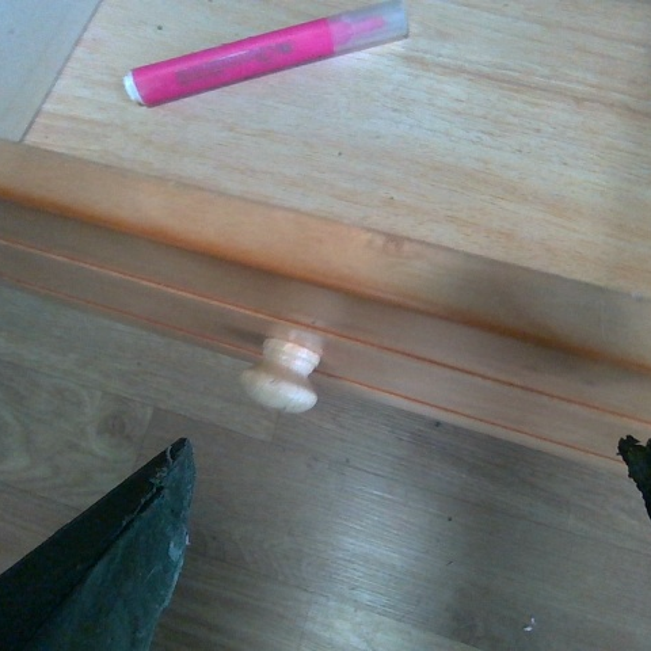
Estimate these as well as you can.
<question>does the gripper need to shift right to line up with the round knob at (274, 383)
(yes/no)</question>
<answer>no</answer>
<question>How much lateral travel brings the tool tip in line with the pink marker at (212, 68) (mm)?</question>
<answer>left 77 mm</answer>
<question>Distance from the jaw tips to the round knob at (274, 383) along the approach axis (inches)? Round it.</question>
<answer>roughly 2 in</answer>
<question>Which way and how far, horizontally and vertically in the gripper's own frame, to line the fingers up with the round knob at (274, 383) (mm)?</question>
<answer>left 34 mm / down 25 mm</answer>
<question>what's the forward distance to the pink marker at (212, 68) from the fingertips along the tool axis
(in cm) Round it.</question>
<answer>roughly 20 cm</answer>
